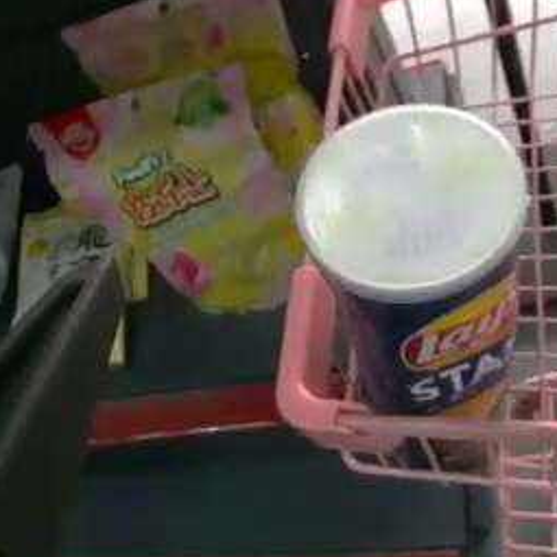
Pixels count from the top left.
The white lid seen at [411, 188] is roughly 65 millimetres across.
